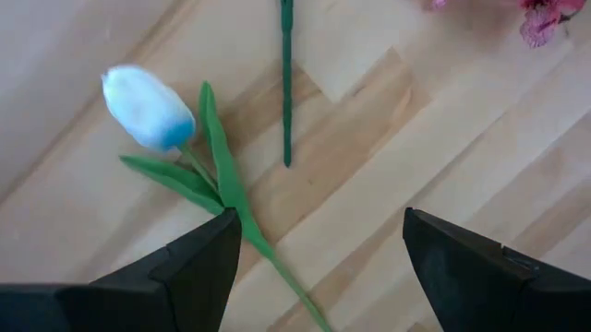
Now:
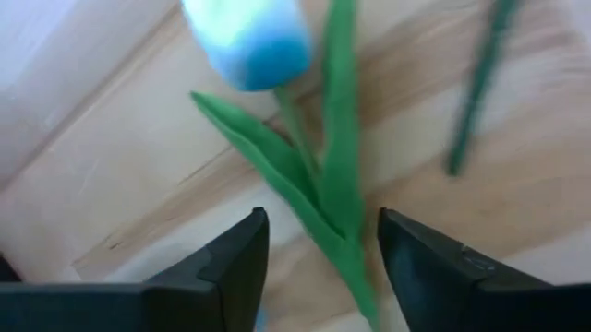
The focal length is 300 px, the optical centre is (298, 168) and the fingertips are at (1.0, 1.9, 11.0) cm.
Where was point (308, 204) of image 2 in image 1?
[218, 204]
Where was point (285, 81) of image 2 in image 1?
[185, 141]
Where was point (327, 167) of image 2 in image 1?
[220, 180]
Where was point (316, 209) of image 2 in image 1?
[222, 206]
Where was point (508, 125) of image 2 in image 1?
[308, 135]
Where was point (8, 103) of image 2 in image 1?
out of view
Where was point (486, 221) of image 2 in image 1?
[311, 186]
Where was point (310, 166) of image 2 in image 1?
[211, 182]
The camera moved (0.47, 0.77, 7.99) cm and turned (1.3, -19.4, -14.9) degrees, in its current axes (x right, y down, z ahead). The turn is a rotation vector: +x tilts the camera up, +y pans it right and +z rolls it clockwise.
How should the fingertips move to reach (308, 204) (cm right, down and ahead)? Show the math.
In image 1: (218, 204)
Lens distortion: small
Without the rotation = (218, 204) rotated by (-1.3, 19.4, 14.9) degrees = (313, 201)
Disparity in x = 313 - 308 = 5 px, too small to triangulate
Depth by eye ≈ 10.4 cm
Right of the camera = (x - centre x) · depth / focal length = (308 - 298) · 10.4 / 300 = 0.3 cm
Down from the camera = (y - centre y) · depth / focal length = (204 - 168) · 10.4 / 300 = 1.2 cm
From the fingertips = (right, down, depth) - fingertips = (0.3, 1.2, 10.4) - (1.0, 1.9, 11.0) = (-0.7, -0.7, -0.6) cm
Would closing now pinch that exact spot? yes
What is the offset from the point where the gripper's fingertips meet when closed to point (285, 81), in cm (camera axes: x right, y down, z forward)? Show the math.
In image 1: (185, 141)
Lens distortion: small
Without the rotation = (185, 141) rotated by (-1.3, 19.4, 14.9) degrees = (300, 136)
Disparity in y = 136 - 81 = 55 px
Pixels from centre = 136 - 168 = -32 px
Depth = (focal length · move down - pixels from centre · move ahead) / disparity = (300 · 0.77 - (-32) · 7.99) / 55 = (231 - (-255.68)) / 55 = 486.68 / 55 = 8.8 cm
Right of the camera = (x - centre x) · depth / focal length = (285 - 298) · 8.8 / 300 = -0.4 cm
Down from the camera = (y - centre y) · depth / focal length = (81 - 168) · 8.8 / 300 = -2.6 cm
From the fingertips = (right, down, depth) - fingertips = (-0.4, -2.6, 8.8) - (1.0, 1.9, 11.0) = (-1.4, -4.5, -2.2) cm
Would closing now pinch that exact spot? no
